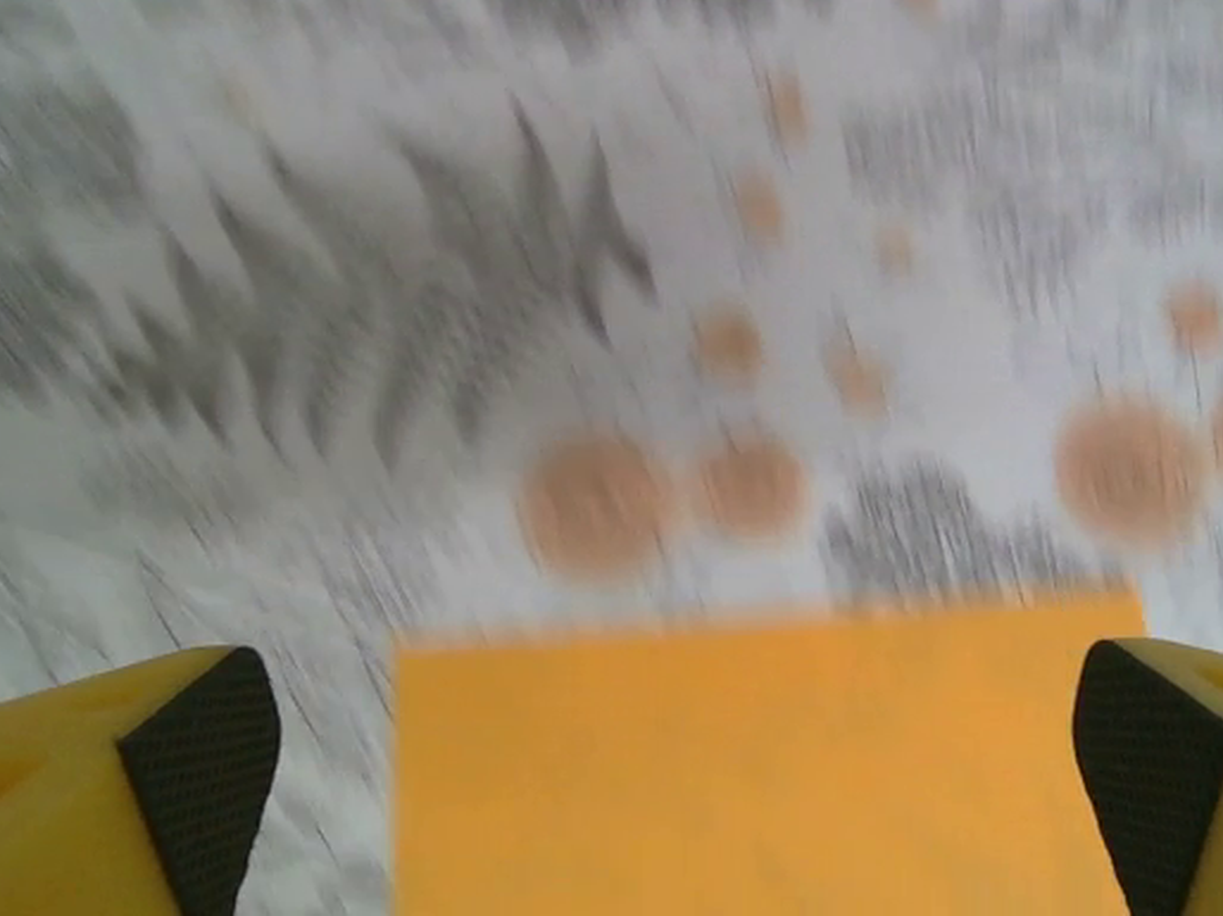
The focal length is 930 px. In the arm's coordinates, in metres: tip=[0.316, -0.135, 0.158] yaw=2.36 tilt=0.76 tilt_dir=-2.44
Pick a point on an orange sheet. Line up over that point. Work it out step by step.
Orange sheet: pixel (755, 750)
Spot straight below the gripper: (623, 659)
Offset right in the image ≈ 0.033 m
Offset up in the image ≈ -0.022 m
Image right, in the arm's axes = (cos(yaw), sin(yaw)) = (cos(2.36), sin(2.36)) = (-0.710, 0.704)
Image up, in the arm's axes = (-sin(yaw), cos(yaw)) = (-0.704, -0.710)
Move = offset right × image right + offset up × image up = 0.033 × (-0.710, 0.704) + (-0.022) × (-0.704, -0.710) = (-0.008, 0.039) m
Target = tip + move = (0.316, -0.135) + (-0.008, 0.039) = (0.308, -0.096) m
Distance to move = √((-0.008)² + 0.039²) = 0.040 m
Lined up before moving (within 0.02 m)? 0.040 ≥ 0.02, so no
